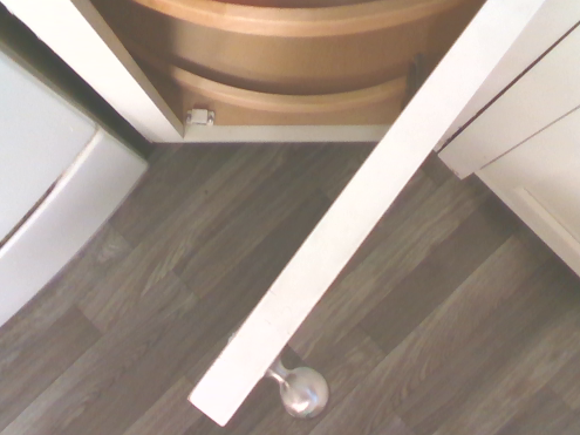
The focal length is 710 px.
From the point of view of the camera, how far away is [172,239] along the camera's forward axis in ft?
3.73

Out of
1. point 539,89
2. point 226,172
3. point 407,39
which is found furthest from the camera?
point 226,172

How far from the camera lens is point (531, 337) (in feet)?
3.64

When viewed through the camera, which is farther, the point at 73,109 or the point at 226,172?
the point at 226,172

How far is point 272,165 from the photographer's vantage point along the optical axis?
113.9 centimetres

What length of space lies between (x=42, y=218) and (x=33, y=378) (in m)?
0.39

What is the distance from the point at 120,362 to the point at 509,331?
61.1 cm

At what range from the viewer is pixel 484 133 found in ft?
2.98

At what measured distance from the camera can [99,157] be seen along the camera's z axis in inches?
34.09

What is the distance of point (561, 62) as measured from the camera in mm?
643

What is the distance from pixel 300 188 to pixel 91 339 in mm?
409

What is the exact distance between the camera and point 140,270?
3.722ft

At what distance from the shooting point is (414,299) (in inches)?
44.14

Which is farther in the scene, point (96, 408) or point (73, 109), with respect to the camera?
point (96, 408)

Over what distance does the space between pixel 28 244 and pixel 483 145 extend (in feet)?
1.95

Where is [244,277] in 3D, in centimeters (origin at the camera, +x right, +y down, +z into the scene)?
(-7.3, 9.5, 113.1)

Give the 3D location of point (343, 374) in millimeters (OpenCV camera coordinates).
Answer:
(85, 247, 1118)

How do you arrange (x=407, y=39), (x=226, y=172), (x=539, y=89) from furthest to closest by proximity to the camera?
(x=226, y=172) > (x=407, y=39) > (x=539, y=89)

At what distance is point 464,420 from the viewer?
110.9 cm

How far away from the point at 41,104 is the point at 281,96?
1.216ft

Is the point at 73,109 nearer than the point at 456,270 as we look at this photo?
Yes

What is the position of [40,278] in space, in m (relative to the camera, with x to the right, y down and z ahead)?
(-0.347, 0.085, 0.993)

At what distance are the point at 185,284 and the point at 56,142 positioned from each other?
16.44 inches
